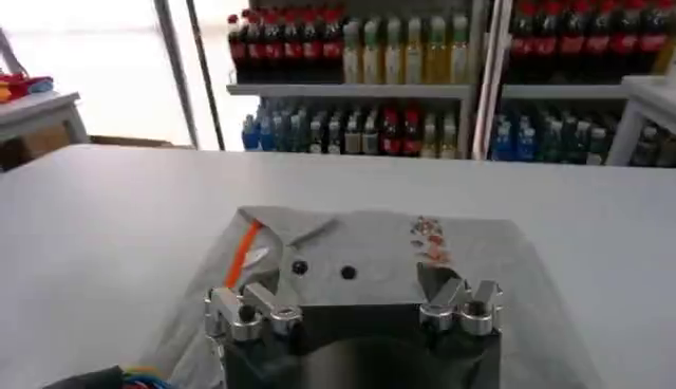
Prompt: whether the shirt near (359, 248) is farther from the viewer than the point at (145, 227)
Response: No

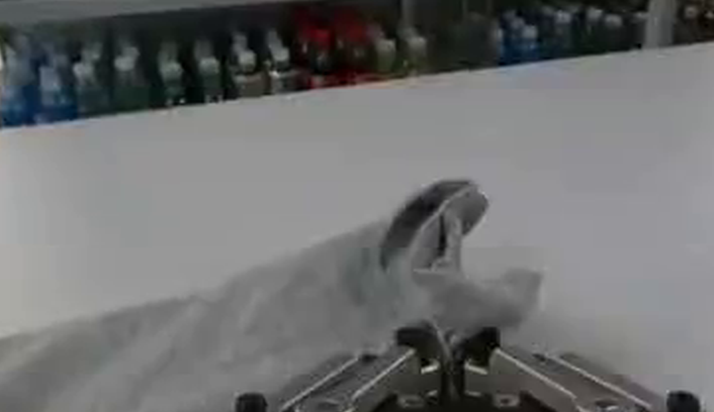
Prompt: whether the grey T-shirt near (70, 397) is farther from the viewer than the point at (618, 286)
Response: No

